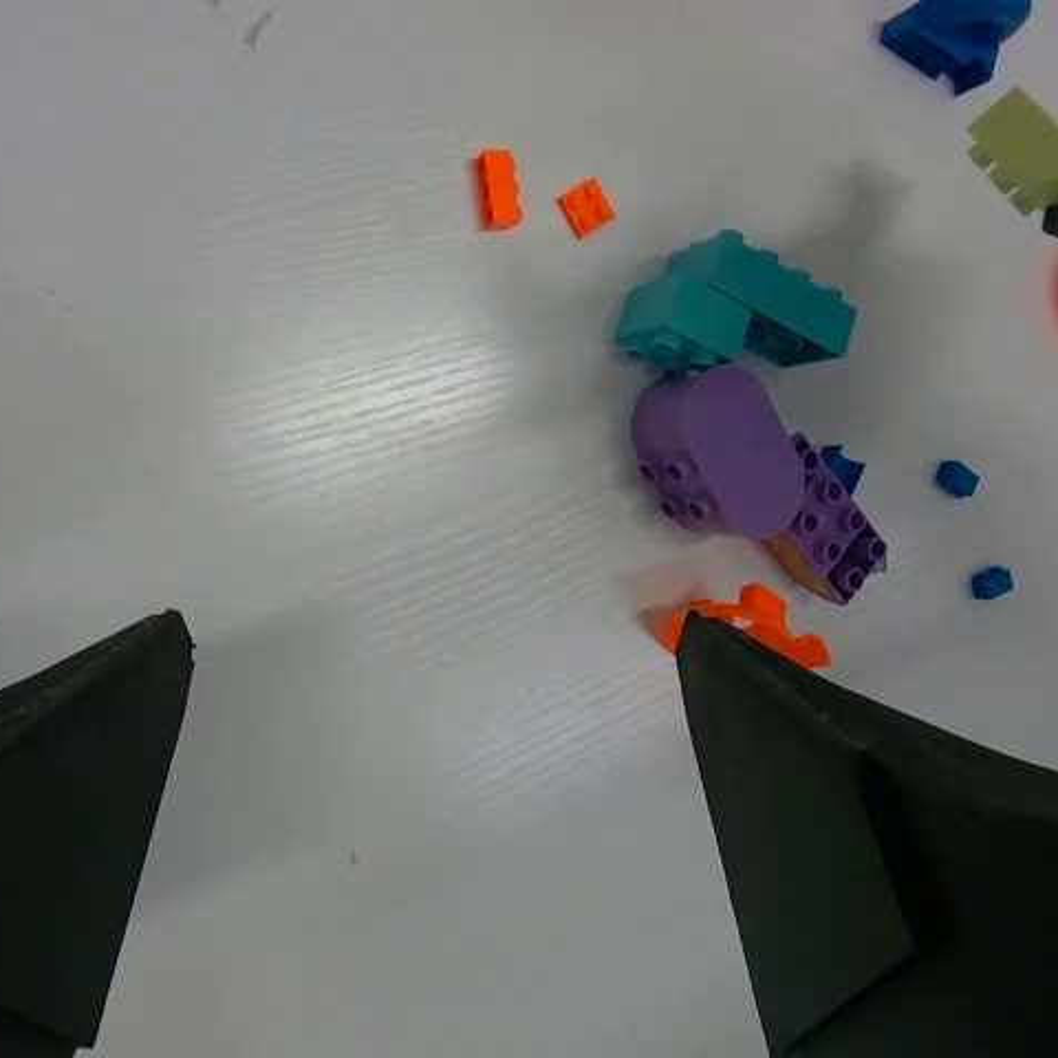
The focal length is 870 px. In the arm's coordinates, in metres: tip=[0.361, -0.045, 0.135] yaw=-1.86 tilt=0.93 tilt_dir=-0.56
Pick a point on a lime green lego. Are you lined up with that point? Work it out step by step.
Lime green lego: pixel (1026, 153)
Where the gripper would land if lowered straight down: (303, 595)
Error right in the picture: about 0.228 m
Error up in the picture: about 0.145 m
Picture right, in the arm's axes = (cos(yaw), sin(yaw)) = (cos(-1.86), sin(-1.86)) = (-0.285, -0.958)
Picture up, in the arm's axes = (-sin(yaw), cos(yaw)) = (0.958, -0.285)
Move = error right * picture right + error up * picture up = 0.228 * (-0.285, -0.958) + 0.145 * (0.958, -0.285) = (0.074, -0.260) m
Goal = tip + move = (0.361, -0.045) + (0.074, -0.260) = (0.435, -0.305) m
Distance to move = sqrt(0.074^2 + (-0.260)^2) = 0.270 m
Lined up (within 0.02 m)? 0.270 >= 0.02, so no
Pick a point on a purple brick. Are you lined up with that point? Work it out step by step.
Purple brick: pixel (717, 457)
Where the gripper would land if lowered straight down: (303, 595)
Error right in the picture: about 0.134 m
Error up in the picture: about 0.045 m
Picture right, in the arm's axes = (cos(yaw), sin(yaw)) = (cos(-1.86), sin(-1.86)) = (-0.285, -0.958)
Picture up, in the arm's axes = (-sin(yaw), cos(yaw)) = (0.958, -0.285)
Move = error right * picture right + error up * picture up = 0.134 * (-0.285, -0.958) + 0.045 * (0.958, -0.285) = (0.005, -0.141) m
Goal = tip + move = (0.361, -0.045) + (0.005, -0.141) = (0.366, -0.186) m
Distance to move = sqrt(0.005^2 + (-0.141)^2) = 0.141 m
Lined up (within 0.02 m)? 0.141 >= 0.02, so no
